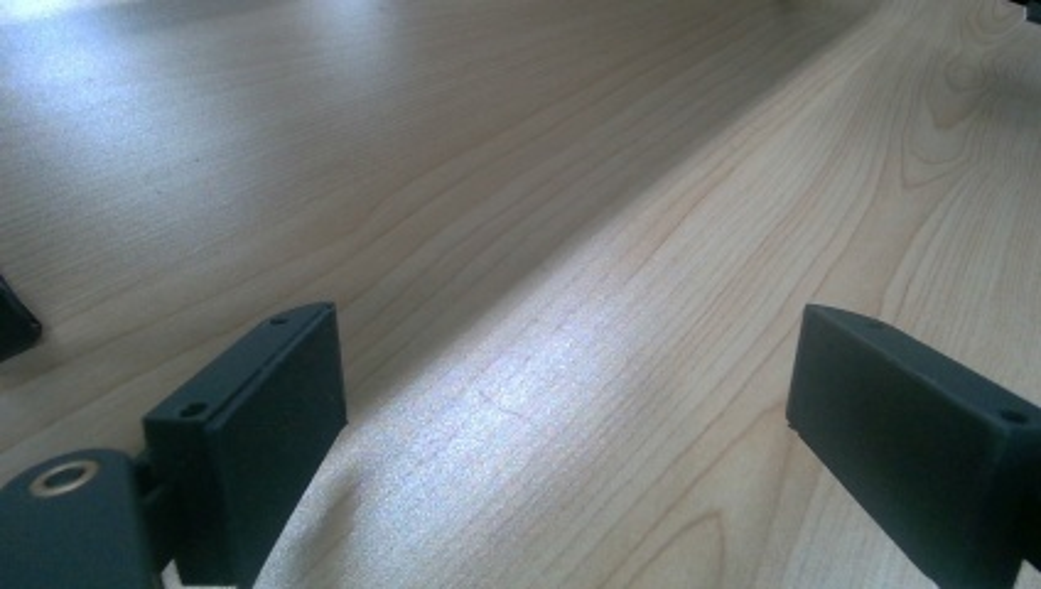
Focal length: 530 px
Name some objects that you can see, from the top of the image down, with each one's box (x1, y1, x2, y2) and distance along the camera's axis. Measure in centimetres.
- black plastic object: [0, 304, 346, 589]; 6.7 cm
- black plastic object: [788, 307, 1041, 589]; 6.7 cm

